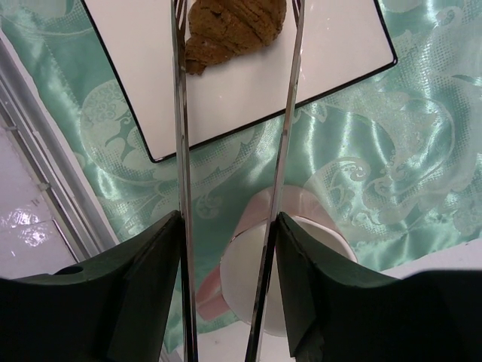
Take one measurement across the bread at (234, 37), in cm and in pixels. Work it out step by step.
Actual span ≈ 6.4 cm
Opposite edges: (190, 37), (276, 37)
Span in pixels = 276 − 190 = 86 px
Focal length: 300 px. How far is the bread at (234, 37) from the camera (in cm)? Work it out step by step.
Depth = focal length × actual span ÷ span in pixels = 300 × 6.4 ÷ 86 = 22.3 cm
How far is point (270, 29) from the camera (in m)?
0.210
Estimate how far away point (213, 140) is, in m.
0.256
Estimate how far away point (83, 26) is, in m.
0.254
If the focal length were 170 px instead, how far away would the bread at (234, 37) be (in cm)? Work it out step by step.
Depth = focal length × actual span ÷ span in pixels = 170 × 6.4 ÷ 86 = 12.7 cm
